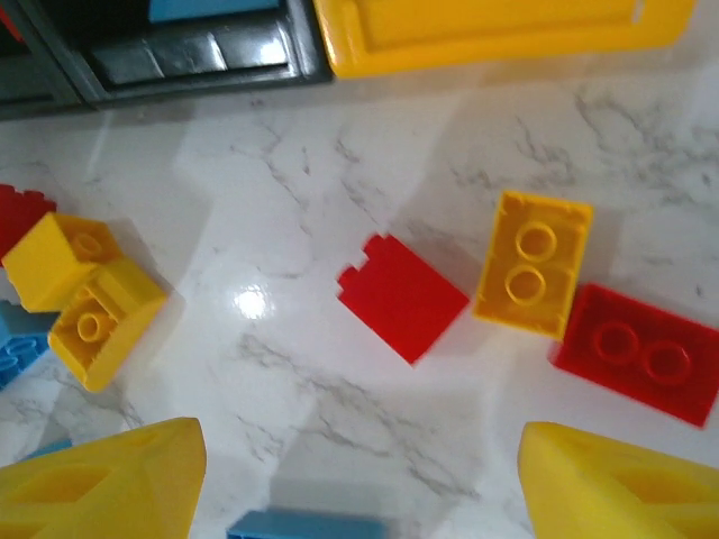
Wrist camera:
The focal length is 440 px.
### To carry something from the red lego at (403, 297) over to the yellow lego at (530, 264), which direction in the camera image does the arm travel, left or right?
Right.

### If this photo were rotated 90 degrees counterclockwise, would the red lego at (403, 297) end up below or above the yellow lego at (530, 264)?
Below.

